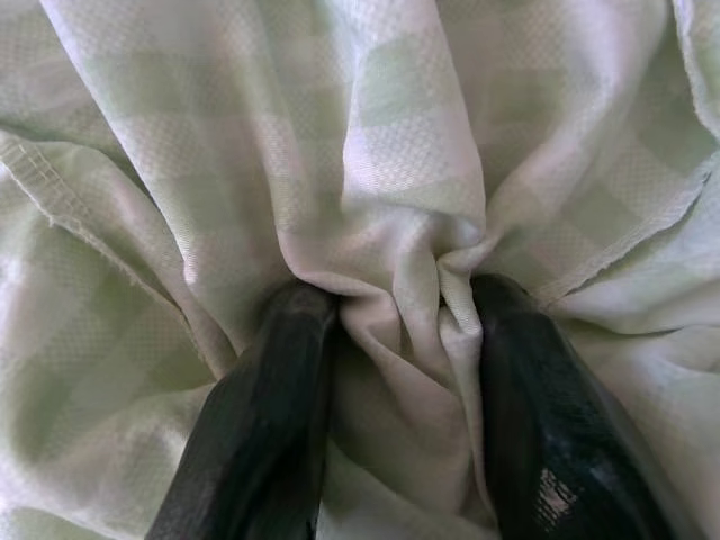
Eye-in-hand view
farther object (the cloth at pixel [383, 145] | point [603, 268]) - Point [603, 268]
distance from camera to point [342, 231] - 8.3 cm
point [107, 200] depth estimate - 7.9 cm
true distance point [342, 231] to the cloth at pixel [383, 145] - 2.0 cm
range to point [623, 203] - 8.5 cm
depth of point [344, 205] - 8.0 cm
sensor-to-point [680, 155] distance - 8.0 cm
